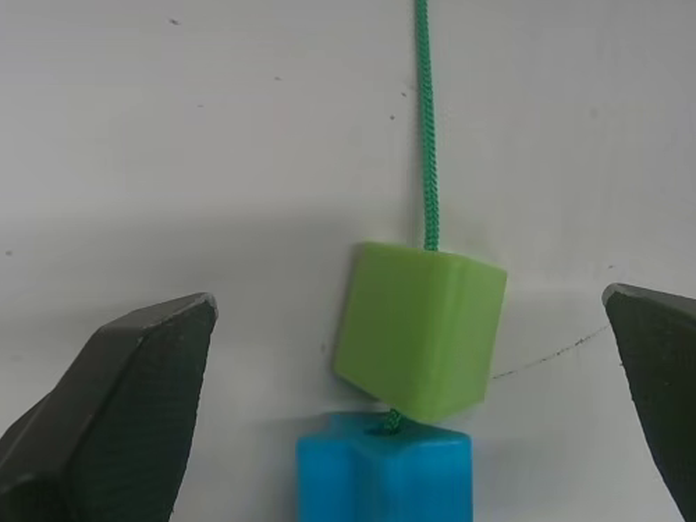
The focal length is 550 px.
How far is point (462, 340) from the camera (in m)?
0.101
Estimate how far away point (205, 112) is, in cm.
11.8
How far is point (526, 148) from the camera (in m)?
0.130
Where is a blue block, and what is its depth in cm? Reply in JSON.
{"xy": [386, 510], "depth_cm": 9.4}
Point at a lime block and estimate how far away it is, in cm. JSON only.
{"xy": [422, 348], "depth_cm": 9.9}
